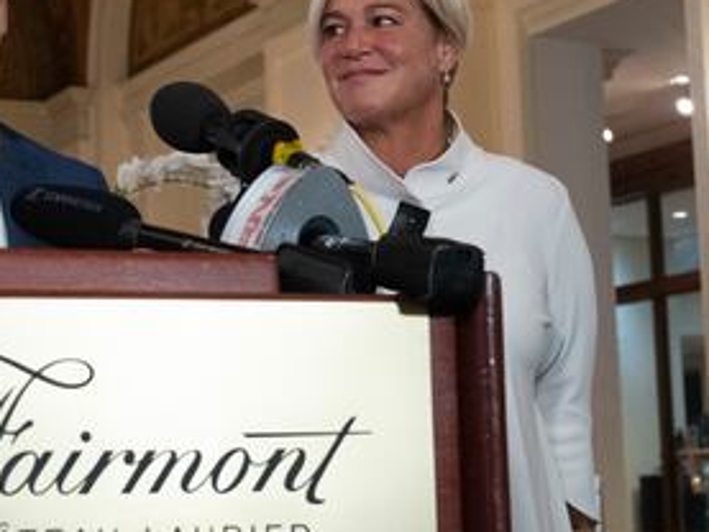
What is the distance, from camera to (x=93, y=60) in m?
13.5

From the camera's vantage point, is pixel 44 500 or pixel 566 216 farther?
pixel 566 216

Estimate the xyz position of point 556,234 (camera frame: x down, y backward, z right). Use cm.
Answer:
(-4, -221, 22)

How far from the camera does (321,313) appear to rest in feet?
4.39

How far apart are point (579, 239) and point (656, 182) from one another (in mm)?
14747

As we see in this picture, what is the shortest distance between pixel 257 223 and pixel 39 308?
1.30ft

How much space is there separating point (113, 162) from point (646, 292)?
5.22m

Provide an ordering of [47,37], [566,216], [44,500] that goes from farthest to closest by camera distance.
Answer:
[47,37] > [566,216] > [44,500]

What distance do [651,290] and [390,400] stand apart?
1565 cm

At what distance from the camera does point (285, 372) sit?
1.32 metres

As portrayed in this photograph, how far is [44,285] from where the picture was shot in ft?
4.20

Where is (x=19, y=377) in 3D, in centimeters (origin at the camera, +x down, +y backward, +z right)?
(7, -124, -21)

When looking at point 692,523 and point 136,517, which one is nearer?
point 136,517

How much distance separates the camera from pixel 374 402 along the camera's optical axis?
1.36 meters

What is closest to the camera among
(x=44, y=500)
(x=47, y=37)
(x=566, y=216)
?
(x=44, y=500)

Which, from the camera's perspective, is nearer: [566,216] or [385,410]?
[385,410]

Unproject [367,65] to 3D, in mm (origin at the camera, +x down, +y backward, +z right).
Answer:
(-220, -2220, 14)

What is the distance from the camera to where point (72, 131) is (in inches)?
537

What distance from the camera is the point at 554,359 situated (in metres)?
2.17

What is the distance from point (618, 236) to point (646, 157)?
37.3 inches

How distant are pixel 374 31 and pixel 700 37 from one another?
5461 mm

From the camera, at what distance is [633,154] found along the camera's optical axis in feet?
55.2

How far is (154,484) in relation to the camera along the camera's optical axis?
4.20 ft
